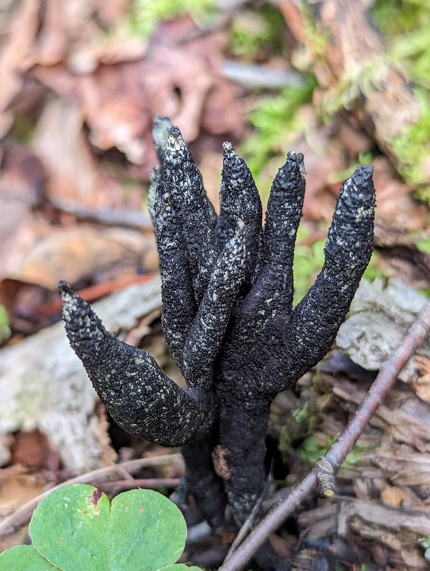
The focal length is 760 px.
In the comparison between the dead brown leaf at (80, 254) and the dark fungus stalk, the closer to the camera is the dark fungus stalk.
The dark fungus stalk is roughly 5.0 centimeters across.
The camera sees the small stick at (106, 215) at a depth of 17.8 centimeters.
